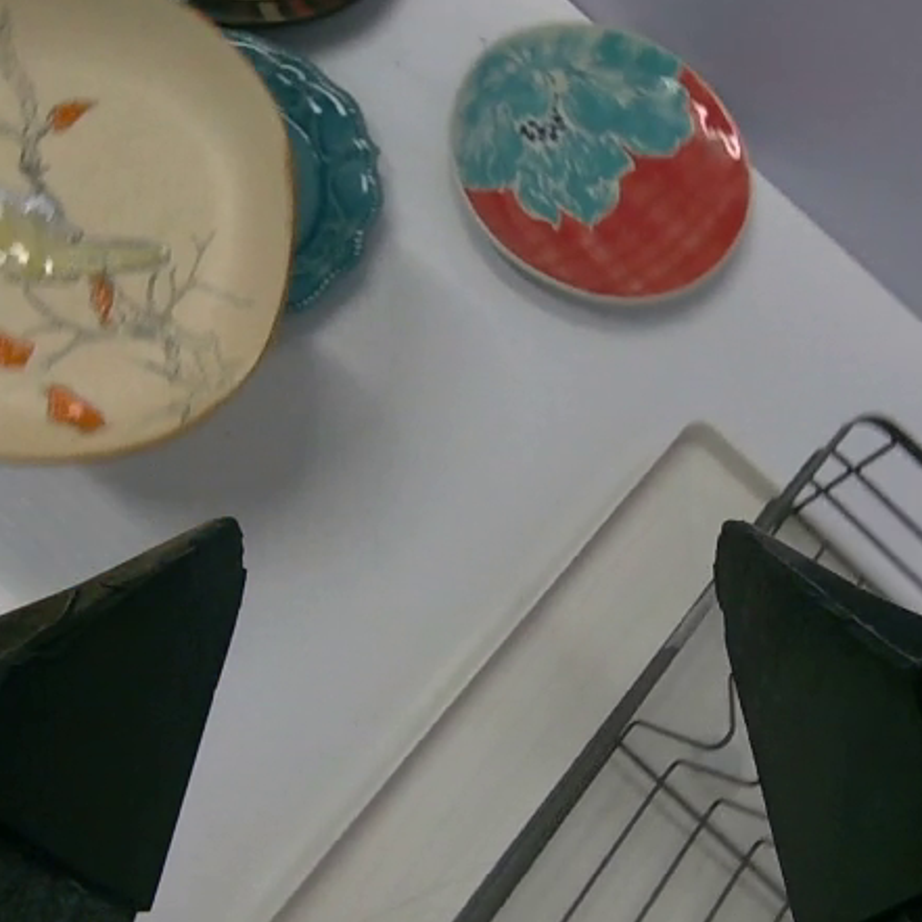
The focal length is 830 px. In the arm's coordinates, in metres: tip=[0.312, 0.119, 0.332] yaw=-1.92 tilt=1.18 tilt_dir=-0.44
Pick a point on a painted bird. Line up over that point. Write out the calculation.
Painted bird: pixel (13, 231)
Going straight down, the gripper lands at: (369, 637)
Error right in the image ≈ -0.159 m
Error up in the image ≈ 0.148 m
Image right, in the arm's axes = (cos(yaw), sin(yaw)) = (cos(-1.92), sin(-1.92)) = (-0.342, -0.940)
Image up, in the arm's axes = (-sin(yaw), cos(yaw)) = (0.940, -0.342)
Move = error right · image right + error up · image up = -0.159 · (-0.342, -0.940) + 0.148 · (0.940, -0.342) = (0.193, 0.099) m
Goal = tip + move = (0.312, 0.119) + (0.193, 0.099) = (0.505, 0.218) m
Distance to move = √(0.193² + 0.099²) = 0.217 m
Lined up before the move (within 0.02 m)? 0.217 ≥ 0.02, so no
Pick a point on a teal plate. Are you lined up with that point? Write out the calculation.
Teal plate: pixel (337, 189)
Going straight down, the gripper lands at: (369, 637)
Error right in the image ≈ -0.035 m
Error up in the image ≈ 0.269 m
Image right, in the arm's axes = (cos(yaw), sin(yaw)) = (cos(-1.92), sin(-1.92)) = (-0.342, -0.940)
Image up, in the arm's axes = (-sin(yaw), cos(yaw)) = (0.940, -0.342)
Move = error right · image right + error up · image up = -0.035 · (-0.342, -0.940) + 0.269 · (0.940, -0.342) = (0.265, -0.059) m
Goal = tip + move = (0.312, 0.119) + (0.265, -0.059) = (0.577, 0.060) m
Distance to move = √(0.265² + (-0.059)²) = 0.271 m
Lined up (within 0.02 m)? 0.271 ≥ 0.02, so no
